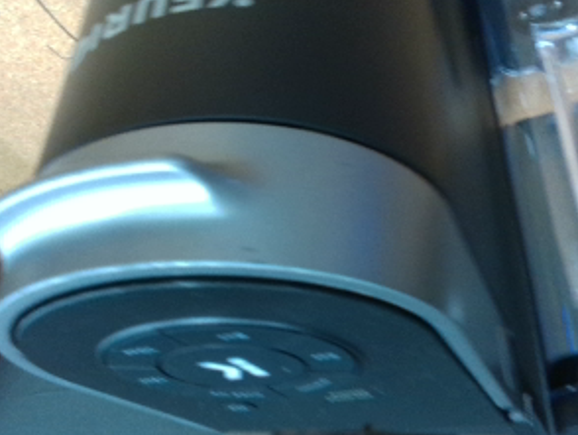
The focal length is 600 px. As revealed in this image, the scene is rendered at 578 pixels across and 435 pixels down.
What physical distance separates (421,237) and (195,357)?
2.50 inches

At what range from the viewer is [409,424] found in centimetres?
21.6

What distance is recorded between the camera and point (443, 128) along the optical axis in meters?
0.16

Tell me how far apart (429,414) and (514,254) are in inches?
3.34

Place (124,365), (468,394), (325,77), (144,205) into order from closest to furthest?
(144,205) → (325,77) → (124,365) → (468,394)

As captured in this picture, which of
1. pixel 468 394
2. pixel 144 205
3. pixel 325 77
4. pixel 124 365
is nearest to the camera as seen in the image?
pixel 144 205

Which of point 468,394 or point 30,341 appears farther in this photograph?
point 468,394

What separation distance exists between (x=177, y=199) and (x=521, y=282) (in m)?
0.19

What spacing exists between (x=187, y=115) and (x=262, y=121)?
0.02m

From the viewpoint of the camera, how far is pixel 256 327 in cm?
13.2

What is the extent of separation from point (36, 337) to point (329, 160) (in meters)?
0.08

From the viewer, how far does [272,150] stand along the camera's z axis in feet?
0.40

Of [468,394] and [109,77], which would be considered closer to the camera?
[109,77]

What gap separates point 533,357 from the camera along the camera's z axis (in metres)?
0.24

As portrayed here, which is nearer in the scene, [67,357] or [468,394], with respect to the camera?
[67,357]

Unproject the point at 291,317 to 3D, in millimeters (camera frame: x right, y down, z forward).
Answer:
(1, 21, 128)

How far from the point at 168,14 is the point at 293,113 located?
43 mm

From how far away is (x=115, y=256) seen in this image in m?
0.11

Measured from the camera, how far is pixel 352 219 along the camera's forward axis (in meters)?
0.12

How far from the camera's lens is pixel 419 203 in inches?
5.36

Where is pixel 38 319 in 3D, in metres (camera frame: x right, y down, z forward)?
(-0.054, 0.022, 0.131)

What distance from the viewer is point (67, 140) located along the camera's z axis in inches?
5.52

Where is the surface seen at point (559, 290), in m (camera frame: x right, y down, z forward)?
(0.112, 0.030, 0.249)
